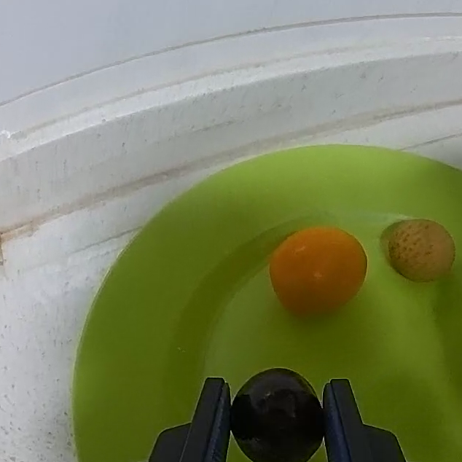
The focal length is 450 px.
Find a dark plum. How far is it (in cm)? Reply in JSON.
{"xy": [276, 429], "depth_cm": 10.8}
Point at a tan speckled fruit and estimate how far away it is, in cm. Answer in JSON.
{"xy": [422, 251], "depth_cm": 17.2}
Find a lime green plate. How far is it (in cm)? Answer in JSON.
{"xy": [151, 309], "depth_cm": 16.1}
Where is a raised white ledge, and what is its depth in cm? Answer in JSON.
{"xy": [136, 127], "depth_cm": 19.3}
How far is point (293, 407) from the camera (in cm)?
11.0
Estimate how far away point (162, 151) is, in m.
0.210
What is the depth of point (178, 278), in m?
0.170
